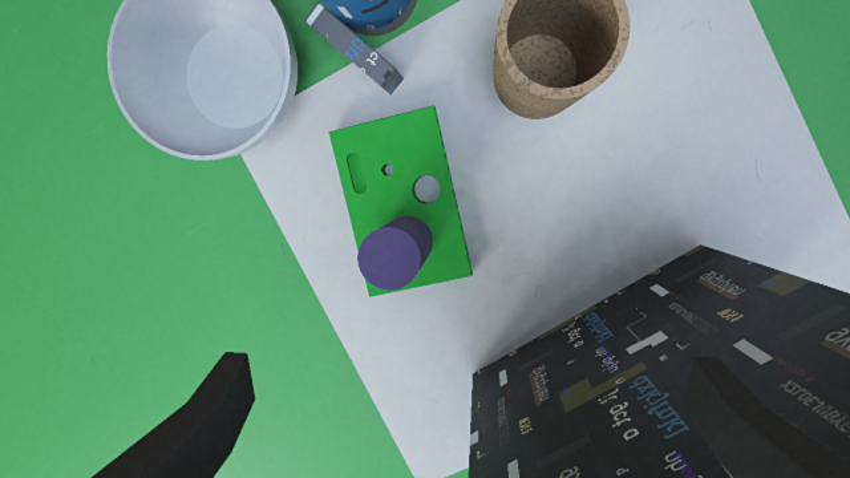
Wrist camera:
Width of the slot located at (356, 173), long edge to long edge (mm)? 8 mm
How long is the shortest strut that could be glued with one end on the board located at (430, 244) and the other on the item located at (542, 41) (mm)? 36 mm
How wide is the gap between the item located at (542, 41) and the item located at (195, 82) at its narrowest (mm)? 104 mm
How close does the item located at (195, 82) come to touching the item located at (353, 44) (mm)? 9 mm
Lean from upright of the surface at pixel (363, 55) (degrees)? 90°
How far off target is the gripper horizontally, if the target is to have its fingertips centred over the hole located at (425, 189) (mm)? 50 mm
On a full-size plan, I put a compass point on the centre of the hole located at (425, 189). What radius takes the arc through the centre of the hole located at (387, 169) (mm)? 25 mm
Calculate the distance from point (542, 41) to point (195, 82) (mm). 208 mm
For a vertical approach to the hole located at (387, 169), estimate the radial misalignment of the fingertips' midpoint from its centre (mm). 73 mm
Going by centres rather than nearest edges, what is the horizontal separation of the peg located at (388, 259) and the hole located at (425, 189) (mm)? 32 mm
